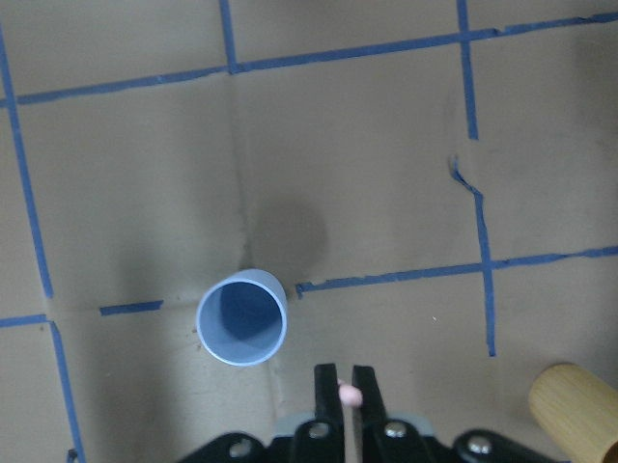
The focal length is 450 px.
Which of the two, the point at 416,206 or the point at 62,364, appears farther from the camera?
the point at 62,364

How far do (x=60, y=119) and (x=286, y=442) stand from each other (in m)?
0.484

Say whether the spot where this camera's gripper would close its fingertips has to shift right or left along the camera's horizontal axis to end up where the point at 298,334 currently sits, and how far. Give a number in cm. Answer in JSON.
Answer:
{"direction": "left", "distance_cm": 2.9}

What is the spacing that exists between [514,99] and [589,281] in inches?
8.29

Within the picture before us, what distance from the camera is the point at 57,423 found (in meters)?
0.518

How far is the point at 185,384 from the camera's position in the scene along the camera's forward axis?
507 mm

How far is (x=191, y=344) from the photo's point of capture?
0.502m

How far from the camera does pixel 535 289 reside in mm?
481

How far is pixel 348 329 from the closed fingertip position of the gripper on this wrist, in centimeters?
33.8

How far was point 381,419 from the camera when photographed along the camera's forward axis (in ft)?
0.394

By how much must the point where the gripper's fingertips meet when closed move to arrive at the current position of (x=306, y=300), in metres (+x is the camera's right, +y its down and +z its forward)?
(-0.020, 0.019, 0.332)

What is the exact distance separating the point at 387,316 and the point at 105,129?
1.202 feet

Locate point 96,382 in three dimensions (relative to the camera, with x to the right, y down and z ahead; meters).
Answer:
(-0.251, 0.177, 0.511)

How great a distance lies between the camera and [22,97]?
478mm

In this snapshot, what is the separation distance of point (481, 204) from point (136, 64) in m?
0.394

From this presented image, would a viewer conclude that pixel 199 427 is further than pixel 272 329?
Yes

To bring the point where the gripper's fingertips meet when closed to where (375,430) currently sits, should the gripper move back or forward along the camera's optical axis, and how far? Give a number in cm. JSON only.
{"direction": "back", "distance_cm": 4.3}

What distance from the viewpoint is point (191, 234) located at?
0.488 meters

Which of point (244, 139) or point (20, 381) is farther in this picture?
point (20, 381)

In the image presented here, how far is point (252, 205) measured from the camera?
482 mm

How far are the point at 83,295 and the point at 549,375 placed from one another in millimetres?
519

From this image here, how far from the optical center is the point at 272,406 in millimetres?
506

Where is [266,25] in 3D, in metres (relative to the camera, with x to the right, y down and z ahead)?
(-0.051, -0.210, 0.461)

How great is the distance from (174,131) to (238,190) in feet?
0.302

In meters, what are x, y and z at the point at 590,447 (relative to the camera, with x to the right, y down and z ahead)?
(0.234, 0.186, 0.377)
